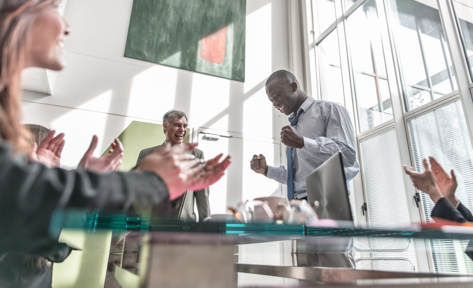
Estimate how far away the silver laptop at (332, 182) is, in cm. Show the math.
Opposite edges: (337, 151), (350, 220)
True size ≈ 22.2 cm
Size in pixels = √((350 − 337)² + (220 − 151)²) = 70 px
Focal length ≈ 290 px
Depth = focal length × true size ÷ size in pixels = 290 × 22.2 ÷ 70 = 92.0 cm
